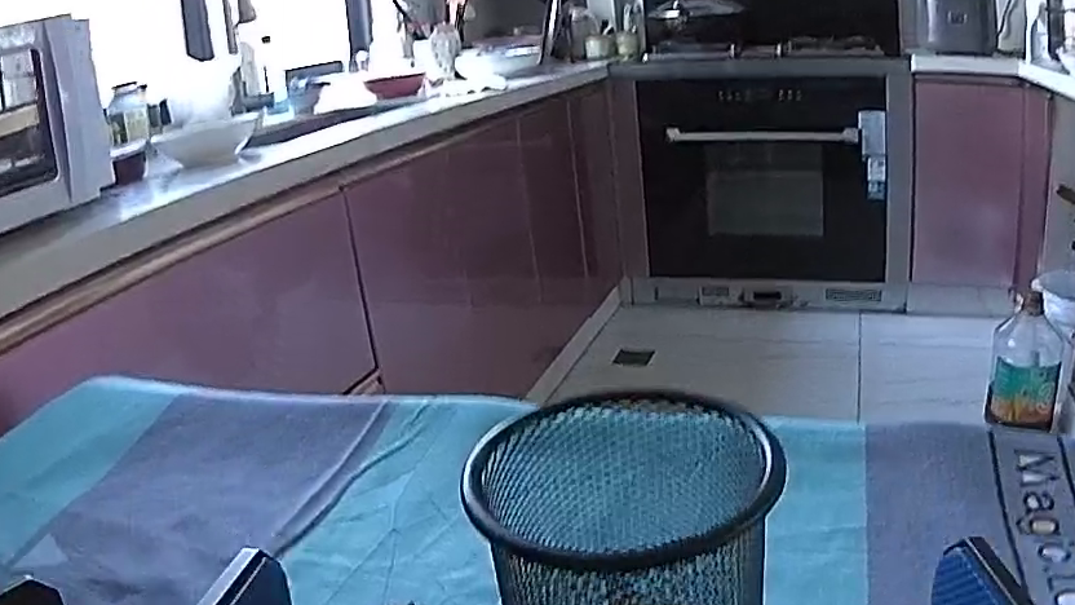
Q: If the wrist camera were aimed at the cup, which way should it pan to aim at the plastic bottle @ [1023, 366], right or left?
A: Right
Q: Where would you grab the plastic bottle @ [1023, 366], its left or right side, to pull it in toward the middle of the image?
A: Left
Q: If the cup were moved to exactly where the plastic bottle @ [1023, 366] is, would it look bigger in the photo?
A: No
